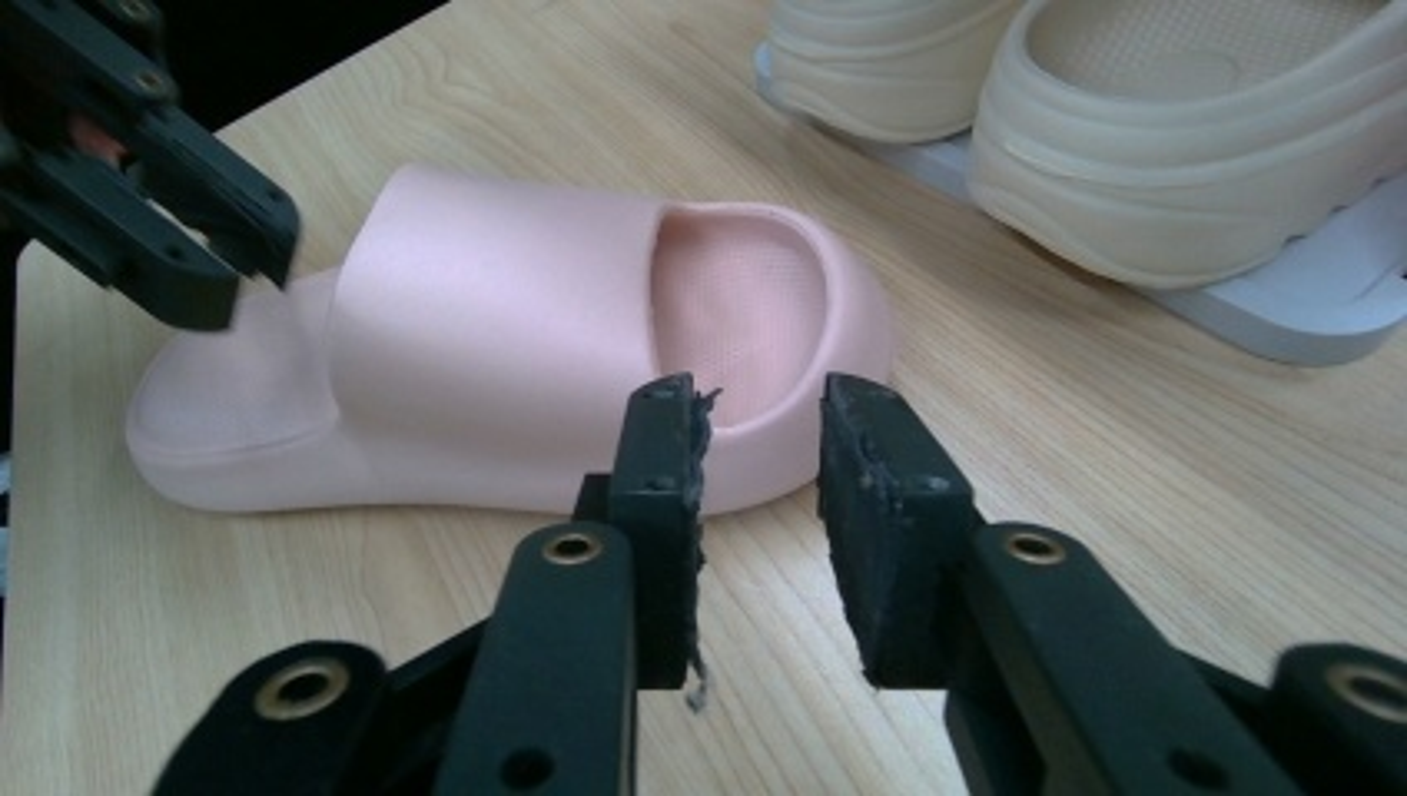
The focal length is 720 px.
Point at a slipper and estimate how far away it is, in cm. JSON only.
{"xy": [423, 379], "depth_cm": 17.9}
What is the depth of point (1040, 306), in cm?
21.4
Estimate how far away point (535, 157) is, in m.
0.324
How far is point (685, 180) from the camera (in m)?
0.288
